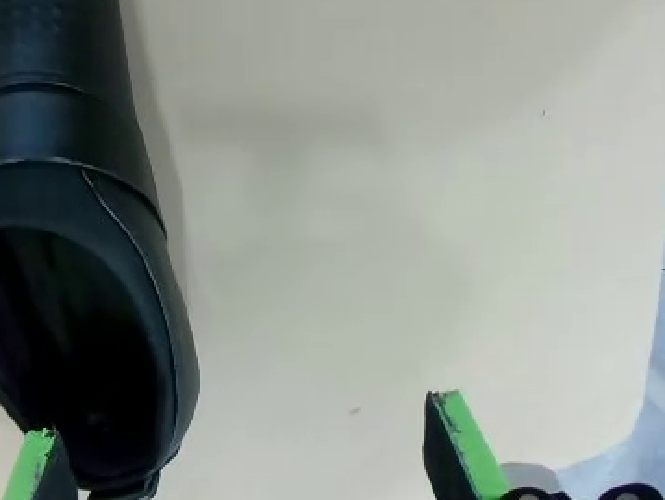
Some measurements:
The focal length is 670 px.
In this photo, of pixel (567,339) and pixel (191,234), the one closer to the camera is pixel (191,234).
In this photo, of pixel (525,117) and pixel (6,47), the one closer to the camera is pixel (6,47).
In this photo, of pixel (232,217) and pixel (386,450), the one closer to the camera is pixel (232,217).
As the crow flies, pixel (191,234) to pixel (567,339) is 0.20 m.
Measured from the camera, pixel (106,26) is 0.19 m away.
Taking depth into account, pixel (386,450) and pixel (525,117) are 0.18 m apart.
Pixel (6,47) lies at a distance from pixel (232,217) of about 0.13 m.
